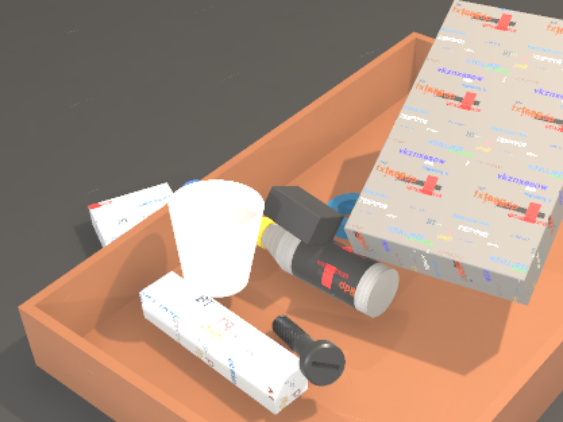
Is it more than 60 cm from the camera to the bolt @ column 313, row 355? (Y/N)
Y

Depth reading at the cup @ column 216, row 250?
Maybe 94.3 cm.

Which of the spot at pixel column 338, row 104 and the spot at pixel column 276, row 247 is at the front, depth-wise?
The spot at pixel column 276, row 247 is closer.

